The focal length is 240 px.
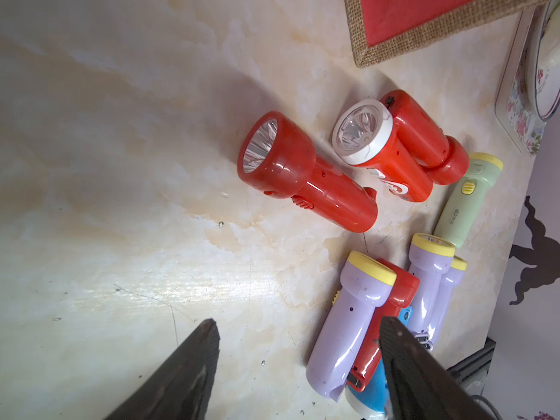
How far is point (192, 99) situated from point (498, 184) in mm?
528

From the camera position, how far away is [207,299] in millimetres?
172

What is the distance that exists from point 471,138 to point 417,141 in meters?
0.20

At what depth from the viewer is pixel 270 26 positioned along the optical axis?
0.15 meters

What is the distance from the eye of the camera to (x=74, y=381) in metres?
0.14

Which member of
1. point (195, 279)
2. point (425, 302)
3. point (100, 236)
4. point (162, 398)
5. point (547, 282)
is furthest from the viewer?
point (547, 282)

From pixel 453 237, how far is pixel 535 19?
353 mm

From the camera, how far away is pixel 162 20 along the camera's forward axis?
0.13m

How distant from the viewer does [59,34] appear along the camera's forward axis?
110 mm

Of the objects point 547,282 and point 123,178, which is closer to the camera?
point 123,178

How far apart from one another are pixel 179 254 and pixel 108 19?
0.12 meters

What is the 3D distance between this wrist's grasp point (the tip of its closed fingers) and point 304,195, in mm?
80

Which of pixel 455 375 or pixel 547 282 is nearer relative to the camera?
pixel 455 375

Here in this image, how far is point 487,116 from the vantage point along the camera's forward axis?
1.085 ft

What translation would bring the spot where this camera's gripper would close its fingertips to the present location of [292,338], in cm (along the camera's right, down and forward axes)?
(0.5, 6.4, 12.4)

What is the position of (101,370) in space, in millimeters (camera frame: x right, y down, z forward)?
(-104, 88, 149)

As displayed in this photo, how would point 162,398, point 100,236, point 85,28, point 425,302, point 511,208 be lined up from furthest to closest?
point 511,208, point 425,302, point 100,236, point 85,28, point 162,398

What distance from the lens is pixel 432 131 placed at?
207 mm

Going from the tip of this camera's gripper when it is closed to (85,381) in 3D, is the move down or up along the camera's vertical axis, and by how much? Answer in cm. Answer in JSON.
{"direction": "down", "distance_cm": 4.4}

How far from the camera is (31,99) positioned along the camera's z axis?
0.365 feet

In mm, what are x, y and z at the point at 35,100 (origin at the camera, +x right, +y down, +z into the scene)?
(-109, -46, 112)

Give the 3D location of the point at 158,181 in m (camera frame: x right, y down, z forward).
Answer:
(-0.070, -0.016, 0.141)

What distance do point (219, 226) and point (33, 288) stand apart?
0.09 meters

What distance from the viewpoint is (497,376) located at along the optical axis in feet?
1.89

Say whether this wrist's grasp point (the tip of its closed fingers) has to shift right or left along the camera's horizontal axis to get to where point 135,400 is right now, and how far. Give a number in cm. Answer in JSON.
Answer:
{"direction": "left", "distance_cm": 4.4}

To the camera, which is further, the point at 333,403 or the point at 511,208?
the point at 511,208

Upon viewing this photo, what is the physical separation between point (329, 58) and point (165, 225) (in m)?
0.17
